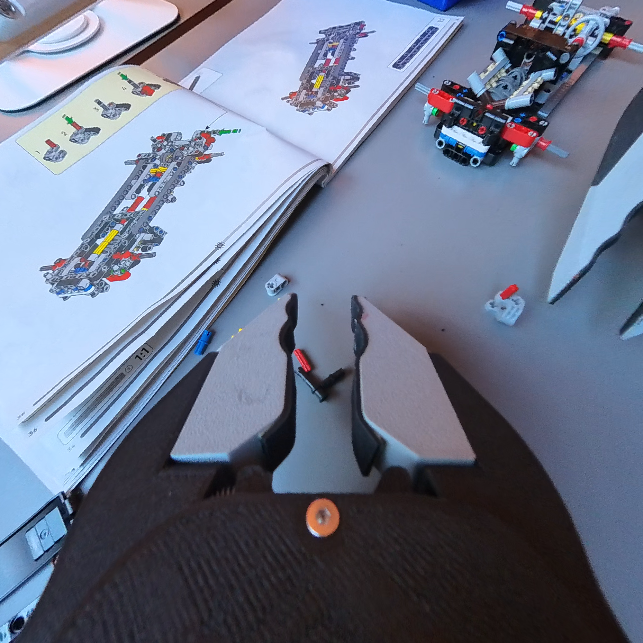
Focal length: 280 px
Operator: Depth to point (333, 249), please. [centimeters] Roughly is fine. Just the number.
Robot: 20
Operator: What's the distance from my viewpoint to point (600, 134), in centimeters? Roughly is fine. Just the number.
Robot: 23
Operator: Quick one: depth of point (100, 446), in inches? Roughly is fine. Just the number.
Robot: 6
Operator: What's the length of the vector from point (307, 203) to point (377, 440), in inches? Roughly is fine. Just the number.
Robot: 8
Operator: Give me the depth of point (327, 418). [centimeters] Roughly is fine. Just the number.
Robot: 16
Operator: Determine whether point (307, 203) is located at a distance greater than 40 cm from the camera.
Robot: no
